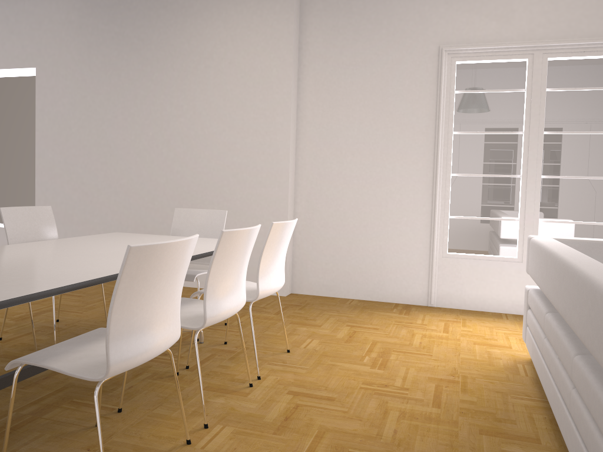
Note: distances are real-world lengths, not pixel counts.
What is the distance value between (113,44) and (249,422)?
483cm

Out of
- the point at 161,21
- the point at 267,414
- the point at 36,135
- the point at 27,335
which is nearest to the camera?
the point at 267,414

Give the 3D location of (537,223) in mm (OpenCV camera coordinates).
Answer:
(2179, 82, 4823)

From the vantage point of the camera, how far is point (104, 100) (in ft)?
19.5

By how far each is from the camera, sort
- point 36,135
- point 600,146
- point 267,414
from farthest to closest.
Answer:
point 36,135 → point 600,146 → point 267,414

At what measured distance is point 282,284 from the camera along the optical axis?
343 cm

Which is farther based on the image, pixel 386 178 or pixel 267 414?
pixel 386 178

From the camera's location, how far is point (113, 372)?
71.1 inches

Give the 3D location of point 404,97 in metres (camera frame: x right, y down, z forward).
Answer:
(1.01, -1.15, 5.13)

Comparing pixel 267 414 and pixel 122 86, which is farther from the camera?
pixel 122 86

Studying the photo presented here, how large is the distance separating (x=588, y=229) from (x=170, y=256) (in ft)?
13.7

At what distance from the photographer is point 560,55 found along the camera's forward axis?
4.71 meters

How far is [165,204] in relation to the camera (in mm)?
5764

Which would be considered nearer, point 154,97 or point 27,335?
point 27,335

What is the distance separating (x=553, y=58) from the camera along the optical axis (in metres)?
4.75

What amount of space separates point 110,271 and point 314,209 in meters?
3.23

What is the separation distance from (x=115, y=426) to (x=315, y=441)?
0.93 m

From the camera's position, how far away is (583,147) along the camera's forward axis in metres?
4.72

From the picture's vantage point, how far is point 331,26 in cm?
531

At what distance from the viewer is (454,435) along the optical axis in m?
2.44

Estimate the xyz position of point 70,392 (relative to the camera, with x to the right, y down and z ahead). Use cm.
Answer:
(-123, 95, 280)

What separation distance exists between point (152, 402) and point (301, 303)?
252 centimetres

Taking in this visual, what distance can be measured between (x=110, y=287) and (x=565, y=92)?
16.1 ft
